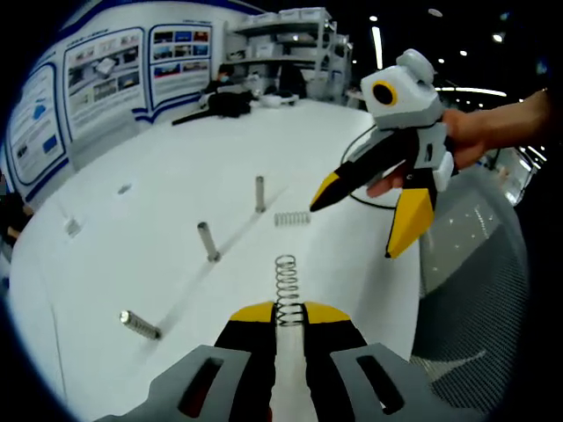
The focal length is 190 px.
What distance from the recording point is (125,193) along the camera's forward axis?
30.7cm

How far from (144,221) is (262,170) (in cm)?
25.4

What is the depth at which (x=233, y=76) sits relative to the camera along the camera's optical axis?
7.256 feet

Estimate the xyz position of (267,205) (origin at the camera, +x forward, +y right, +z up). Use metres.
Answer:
(0.301, -0.027, 0.016)

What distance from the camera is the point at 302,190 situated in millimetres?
338

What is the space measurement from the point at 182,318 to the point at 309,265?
6.32 inches

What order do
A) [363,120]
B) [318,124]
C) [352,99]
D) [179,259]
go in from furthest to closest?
[352,99]
[363,120]
[318,124]
[179,259]

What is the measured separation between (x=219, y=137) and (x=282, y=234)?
1.487 ft

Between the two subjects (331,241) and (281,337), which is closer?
(281,337)

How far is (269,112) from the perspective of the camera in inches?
34.49

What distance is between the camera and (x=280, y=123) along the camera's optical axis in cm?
68.9

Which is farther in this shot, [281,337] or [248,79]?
[248,79]

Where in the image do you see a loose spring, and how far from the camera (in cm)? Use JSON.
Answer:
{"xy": [292, 218], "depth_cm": 28.0}

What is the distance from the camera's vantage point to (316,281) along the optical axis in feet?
0.67

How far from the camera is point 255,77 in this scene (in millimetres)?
1965

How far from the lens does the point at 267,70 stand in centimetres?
233.2

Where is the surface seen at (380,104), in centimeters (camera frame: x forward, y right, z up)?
(14.3, 9.5, 11.0)

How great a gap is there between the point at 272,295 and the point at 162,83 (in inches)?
95.26
